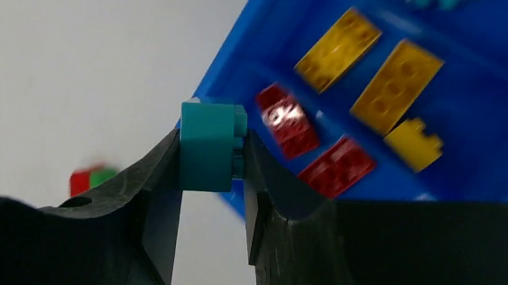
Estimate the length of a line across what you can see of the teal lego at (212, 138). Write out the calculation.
True span ≈ 3.2 cm
Edges: (210, 191), (214, 103)
Span in the image = √((214 − 210)² + (191 − 103)²) = 88 px
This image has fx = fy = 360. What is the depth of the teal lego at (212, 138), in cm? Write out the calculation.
Depth = focal length × true span ÷ span in the image = 360 × 3.2 ÷ 88 = 13.1 cm
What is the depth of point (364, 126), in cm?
26.7
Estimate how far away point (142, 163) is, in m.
0.105
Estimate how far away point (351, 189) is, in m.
0.292
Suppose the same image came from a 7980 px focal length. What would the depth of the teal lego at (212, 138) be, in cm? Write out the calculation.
Depth = focal length × true span ÷ span in the image = 7980 × 3.2 ÷ 88 = 290.2 cm
